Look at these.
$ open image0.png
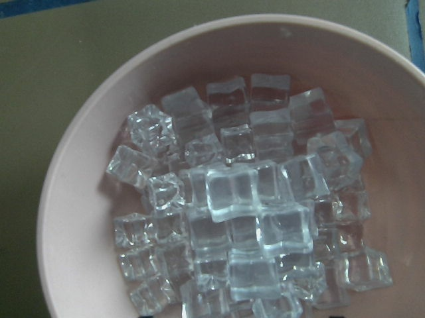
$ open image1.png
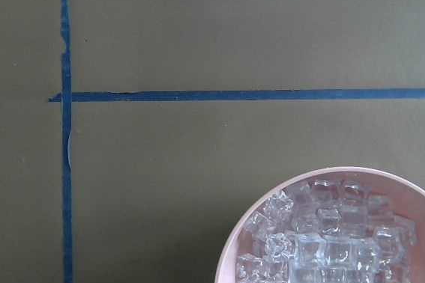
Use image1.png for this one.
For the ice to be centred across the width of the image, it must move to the left.
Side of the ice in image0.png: left.
